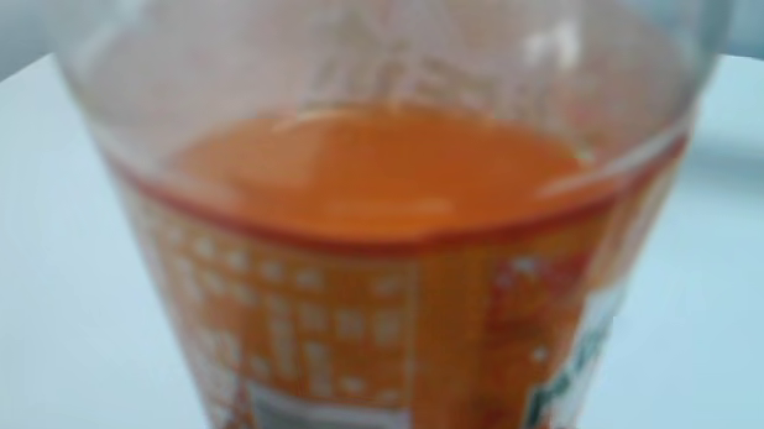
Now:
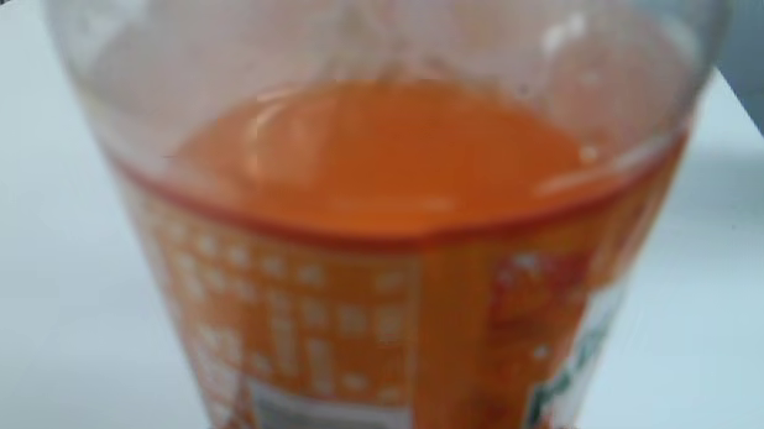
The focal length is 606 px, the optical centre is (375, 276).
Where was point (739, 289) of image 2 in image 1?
out of view
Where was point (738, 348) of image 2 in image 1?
out of view
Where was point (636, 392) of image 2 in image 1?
[747, 358]
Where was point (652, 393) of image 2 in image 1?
[761, 360]
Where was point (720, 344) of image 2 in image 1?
out of view
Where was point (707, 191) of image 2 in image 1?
out of view
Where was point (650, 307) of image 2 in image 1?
[757, 292]
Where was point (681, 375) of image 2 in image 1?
out of view
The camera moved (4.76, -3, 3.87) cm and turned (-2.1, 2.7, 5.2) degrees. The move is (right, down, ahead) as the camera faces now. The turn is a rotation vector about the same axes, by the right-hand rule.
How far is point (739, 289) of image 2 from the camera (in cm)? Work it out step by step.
Match in image 1: out of view, so can't triangulate
Estimated depth ≈ 25.0 cm
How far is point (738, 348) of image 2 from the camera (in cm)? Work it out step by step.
Match in image 1: out of view, so can't triangulate
Estimated depth ≈ 22.9 cm
